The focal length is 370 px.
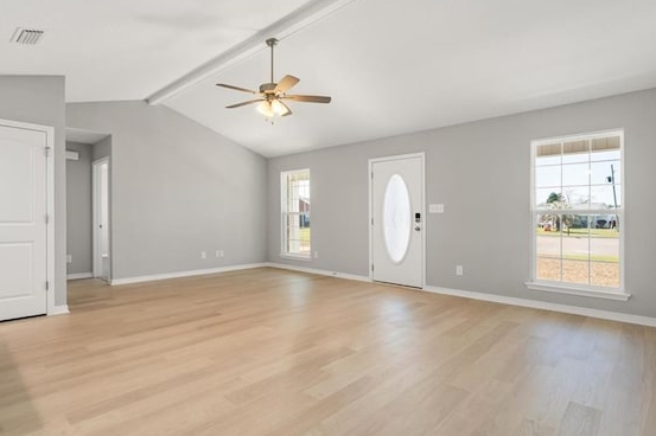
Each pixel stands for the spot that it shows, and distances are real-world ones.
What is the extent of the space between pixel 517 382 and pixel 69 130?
22.1 ft

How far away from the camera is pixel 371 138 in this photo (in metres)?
6.34

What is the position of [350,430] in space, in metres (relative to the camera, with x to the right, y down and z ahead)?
(0.12, 1.13, 1.92)

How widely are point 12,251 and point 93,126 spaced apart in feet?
8.63

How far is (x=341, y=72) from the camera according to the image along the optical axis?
4511mm

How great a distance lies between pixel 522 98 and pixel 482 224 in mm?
1650

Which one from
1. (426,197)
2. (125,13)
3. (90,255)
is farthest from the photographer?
(90,255)

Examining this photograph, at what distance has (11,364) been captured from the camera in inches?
109

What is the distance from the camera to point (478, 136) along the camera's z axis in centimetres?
515

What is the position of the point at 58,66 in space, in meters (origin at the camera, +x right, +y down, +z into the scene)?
(-2.91, -1.63, 3.93)

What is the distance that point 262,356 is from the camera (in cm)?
297

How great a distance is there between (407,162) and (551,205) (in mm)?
2120

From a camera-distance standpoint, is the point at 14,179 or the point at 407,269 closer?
the point at 14,179

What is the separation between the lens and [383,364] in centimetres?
281

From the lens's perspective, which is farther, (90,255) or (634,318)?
(90,255)

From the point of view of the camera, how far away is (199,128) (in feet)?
23.4

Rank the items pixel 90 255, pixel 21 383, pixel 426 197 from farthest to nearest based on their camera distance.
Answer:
pixel 90 255, pixel 426 197, pixel 21 383

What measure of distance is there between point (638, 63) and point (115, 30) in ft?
15.9

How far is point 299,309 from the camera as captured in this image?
448 centimetres

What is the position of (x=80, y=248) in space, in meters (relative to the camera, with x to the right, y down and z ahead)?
(-4.60, 0.57, 6.66)

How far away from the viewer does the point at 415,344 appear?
3.26 metres

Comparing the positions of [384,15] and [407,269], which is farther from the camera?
[407,269]

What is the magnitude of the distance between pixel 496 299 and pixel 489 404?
2.98 metres
